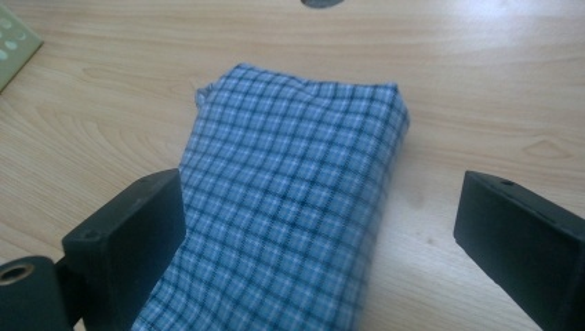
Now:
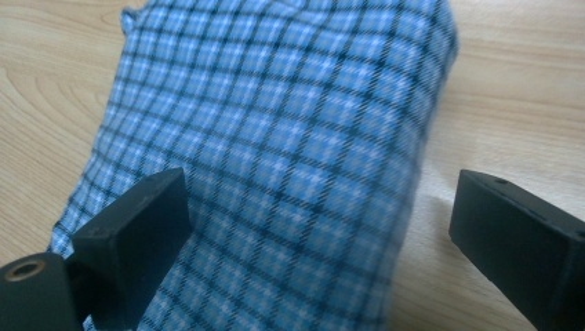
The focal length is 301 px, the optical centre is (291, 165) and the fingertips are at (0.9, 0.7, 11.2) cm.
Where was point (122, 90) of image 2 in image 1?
[197, 141]
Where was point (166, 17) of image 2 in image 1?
[229, 97]
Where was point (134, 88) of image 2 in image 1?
[206, 140]
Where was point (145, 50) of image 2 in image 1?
[214, 116]
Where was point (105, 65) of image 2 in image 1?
[172, 122]
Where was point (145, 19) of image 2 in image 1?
[215, 98]
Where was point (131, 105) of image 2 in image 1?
[204, 151]
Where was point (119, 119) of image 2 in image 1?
[195, 160]
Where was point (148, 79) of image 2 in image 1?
[216, 135]
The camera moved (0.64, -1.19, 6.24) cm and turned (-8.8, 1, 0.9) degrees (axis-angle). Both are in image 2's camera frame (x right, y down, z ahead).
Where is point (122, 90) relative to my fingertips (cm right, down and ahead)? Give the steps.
Match in image 1: (197, 141)
Lens distortion: small
Corrected for the turn = (197, 141) rotated by (8.8, -1, -0.9) degrees = (188, 95)
Parallax in x = 188 - 122 = 66 px
Pixels from centre = 188 - 291 = -103 px
Depth = (focal length × move right - pixels from centre × move ahead) / parallax = (301 × 0.64 - (-103) × 6.24) / 66 = (192.64 - (-642.72)) / 66 = 835.36 / 66 = 12.7 cm
Right of the camera = (x - centre x) × depth / focal length = (122 - 291) × 12.7 / 301 = -7.1 cm
Down from the camera = (y - centre y) × depth / focal length = (90 - 165) × 12.7 / 301 = -3.2 cm
Offset = (right, down, depth) - fingertips = (-7.1, -3.2, 12.7) - (0.9, 0.7, 11.2) = (-8.0, -3.9, 1.5) cm
Between the fingers? no
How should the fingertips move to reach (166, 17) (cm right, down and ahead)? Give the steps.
Match in image 1: (229, 97)
Lens distortion: small
Corrected for the turn = (229, 97) rotated by (8.8, -1, -0.9) degrees = (219, 47)
Parallax in x = 219 - 166 = 53 px
Pixels from centre = 219 - 291 = -72 px
Depth = (focal length × move right - pixels from centre × move ahead) / parallax = (301 × 0.64 - (-72) × 6.24) / 53 = (192.64 - (-449.28)) / 53 = 641.92 / 53 = 12.1 cm
Right of the camera = (x - centre x) × depth / focal length = (166 - 291) × 12.1 / 301 = -5.0 cm
Down from the camera = (y - centre y) × depth / focal length = (17 - 165) × 12.1 / 301 = -5.9 cm
Offset = (right, down, depth) - fingertips = (-5.0, -5.9, 12.1) - (0.9, 0.7, 11.2) = (-5.9, -6.6, 0.9) cm
Between the fingers? no
